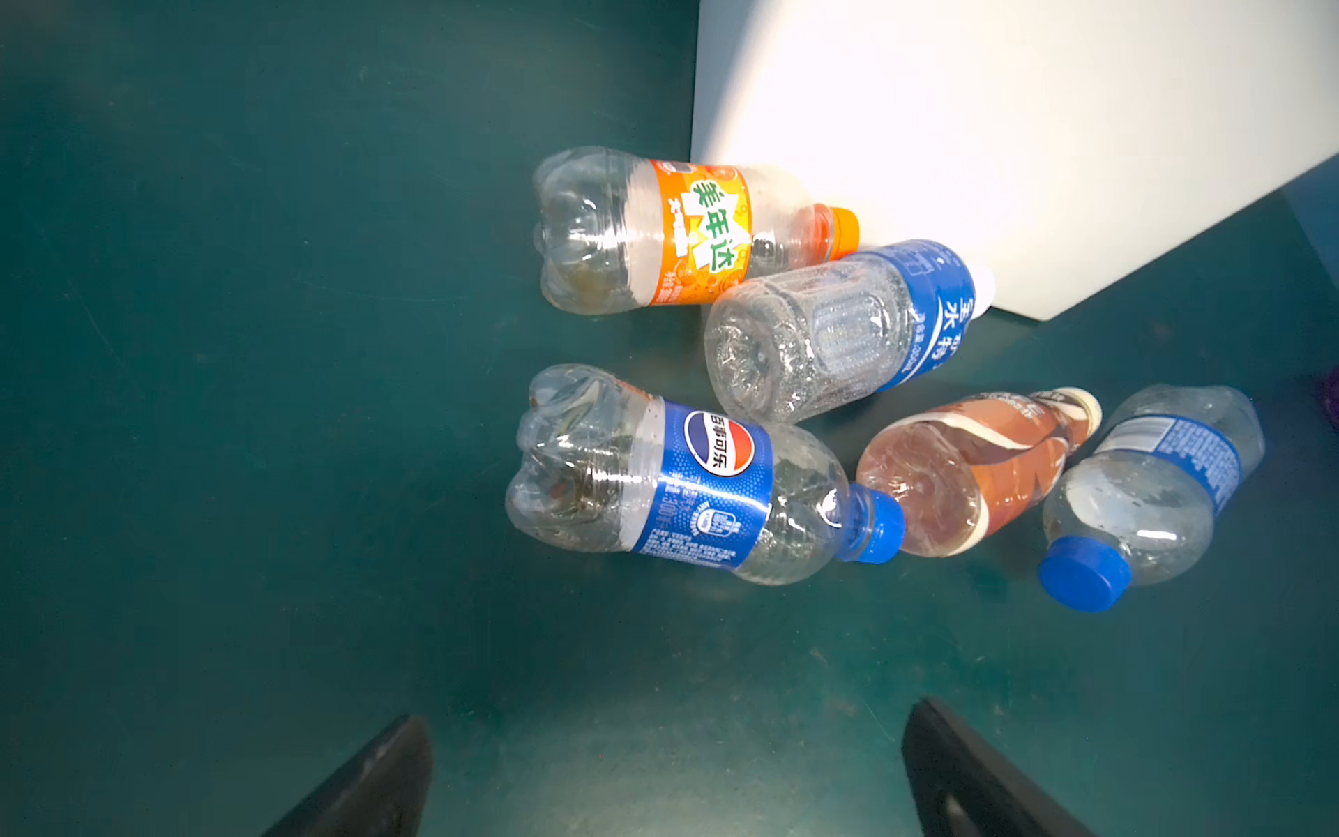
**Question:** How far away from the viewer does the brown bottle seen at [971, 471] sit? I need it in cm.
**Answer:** 18.2 centimetres

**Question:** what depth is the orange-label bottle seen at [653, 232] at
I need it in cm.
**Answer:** 18.3 centimetres

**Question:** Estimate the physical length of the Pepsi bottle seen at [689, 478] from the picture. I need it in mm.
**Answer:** 154 millimetres

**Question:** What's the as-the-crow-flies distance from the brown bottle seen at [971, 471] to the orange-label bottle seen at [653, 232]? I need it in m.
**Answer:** 0.152 metres

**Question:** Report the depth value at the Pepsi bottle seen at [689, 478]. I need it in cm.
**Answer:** 15.3 centimetres

